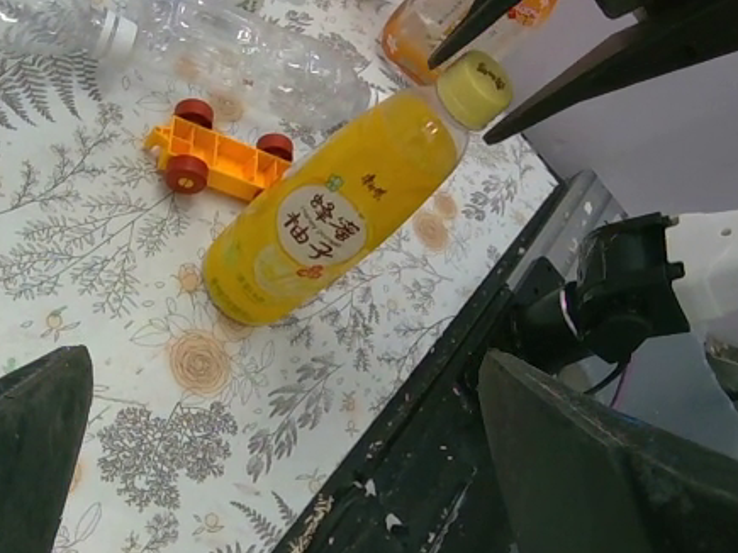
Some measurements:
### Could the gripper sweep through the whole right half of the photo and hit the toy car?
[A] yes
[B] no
B

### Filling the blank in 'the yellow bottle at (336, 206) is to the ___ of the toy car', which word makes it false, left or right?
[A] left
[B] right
A

